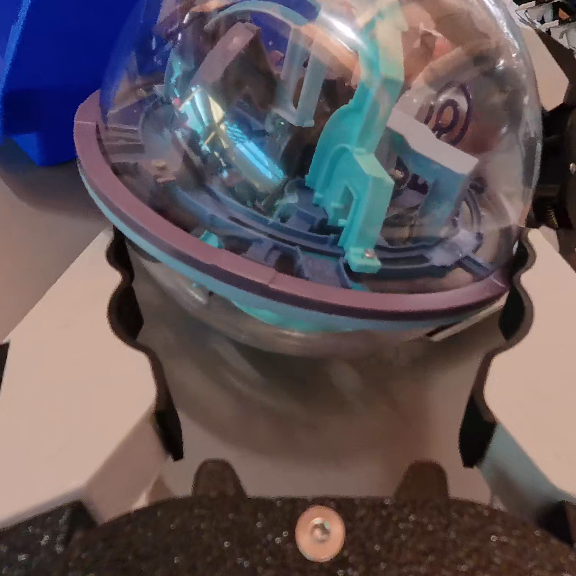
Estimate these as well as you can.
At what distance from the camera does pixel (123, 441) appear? 7 centimetres
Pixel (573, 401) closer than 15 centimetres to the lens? Yes
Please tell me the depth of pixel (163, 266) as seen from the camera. 12 centimetres
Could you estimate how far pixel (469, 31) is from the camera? 10 centimetres
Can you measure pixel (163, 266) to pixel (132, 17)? 7 centimetres
